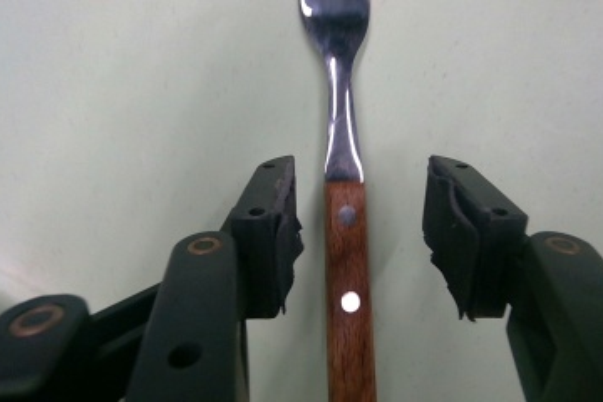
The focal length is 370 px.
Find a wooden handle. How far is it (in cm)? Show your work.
Location: (350, 332)
Edge pixels: (326, 293), (368, 291)
Size in the image = sqrt((368 - 326)^2 + (293 - 291)^2) = 42 px
Physical size: about 1.3 cm
Depth = focal length * physical size / size in the image = 370 * 1.3 / 42 = 11.5 cm
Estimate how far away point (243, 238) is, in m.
0.075
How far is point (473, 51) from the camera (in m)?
0.131
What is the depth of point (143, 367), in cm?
4.7
